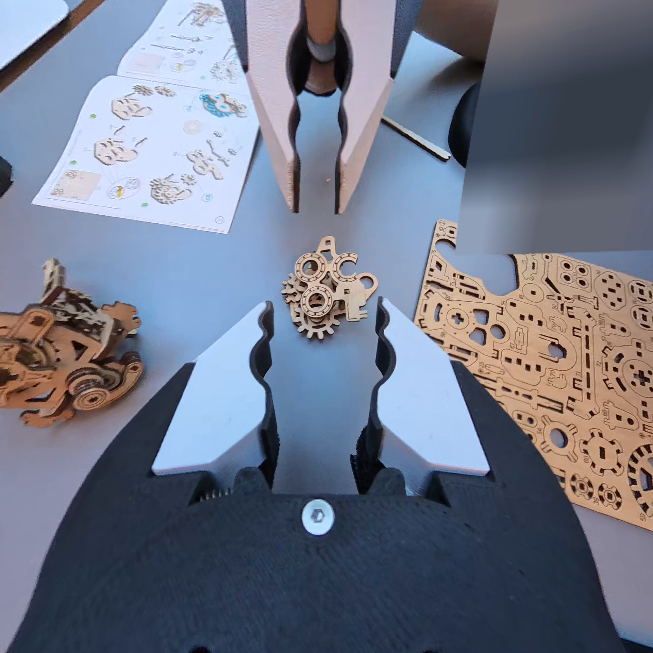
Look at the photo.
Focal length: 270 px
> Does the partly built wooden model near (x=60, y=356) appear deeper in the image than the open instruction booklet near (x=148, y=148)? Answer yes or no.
No
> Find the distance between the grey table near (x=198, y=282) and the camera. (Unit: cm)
It's about 18.3 cm away.
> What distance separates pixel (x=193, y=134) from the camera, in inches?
8.9 in from the camera.
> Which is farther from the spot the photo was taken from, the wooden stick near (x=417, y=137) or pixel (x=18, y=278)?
The wooden stick near (x=417, y=137) is further.
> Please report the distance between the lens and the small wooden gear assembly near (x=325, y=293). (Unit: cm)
Depth: 16.5 cm.
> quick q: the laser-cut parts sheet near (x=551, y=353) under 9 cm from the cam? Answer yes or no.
No
